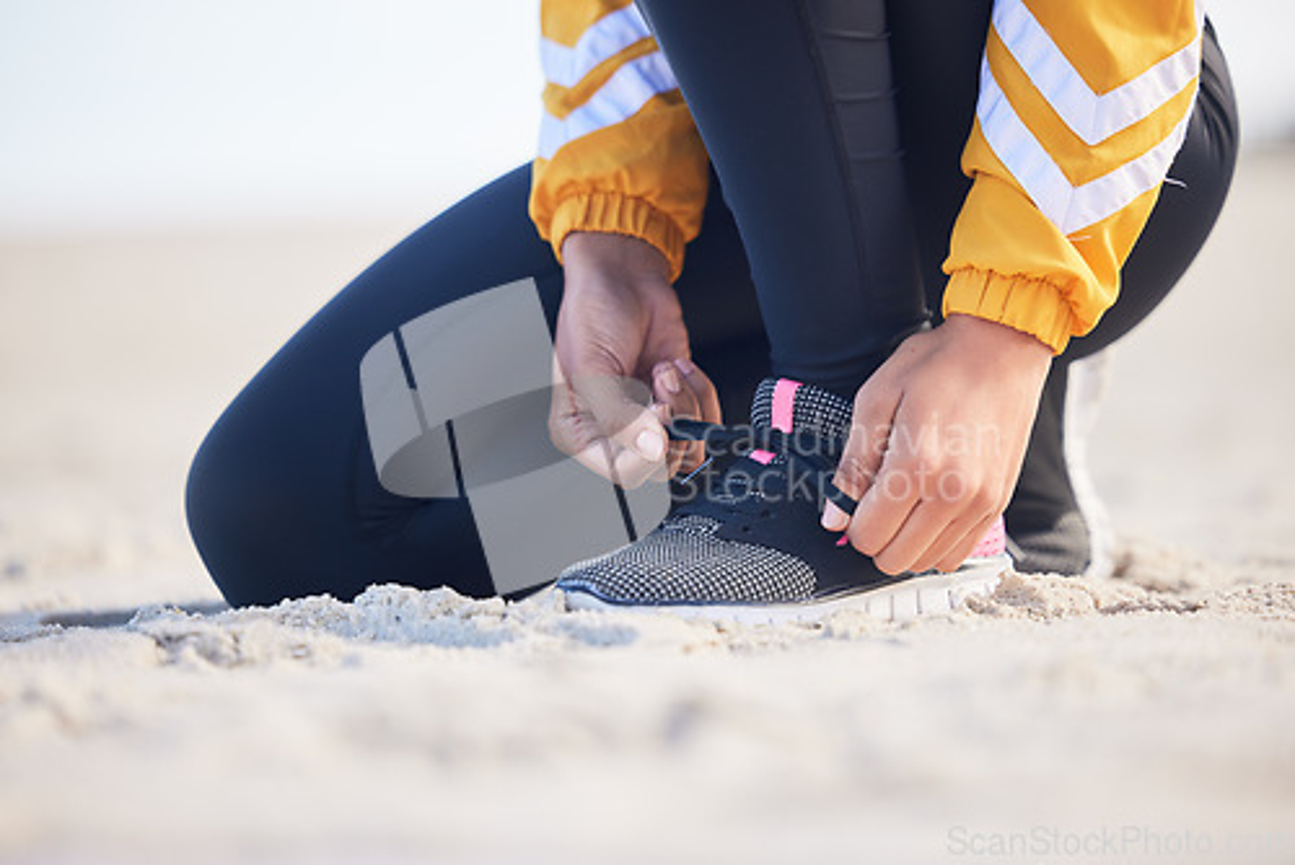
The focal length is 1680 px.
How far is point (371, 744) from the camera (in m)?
0.675
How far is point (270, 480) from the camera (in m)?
1.098
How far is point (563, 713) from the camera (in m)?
0.693
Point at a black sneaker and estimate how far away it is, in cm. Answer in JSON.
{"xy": [770, 534], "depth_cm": 89.6}
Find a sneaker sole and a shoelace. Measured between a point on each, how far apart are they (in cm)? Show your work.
Sneaker sole: pixel (819, 609), depth ~ 89.2 cm
Shoelace: pixel (773, 444), depth ~ 92.8 cm
Difference in the image plane ~ 9.1 cm
Depth difference = 92.8 - 89.2 = 3.6 cm
Distance = sqrt(difference in the image plane**2 + depth difference**2) = sqrt(9.1**2 + 3.6**2) = 9.8 cm
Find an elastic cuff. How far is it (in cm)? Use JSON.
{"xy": [620, 224], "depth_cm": 103.2}
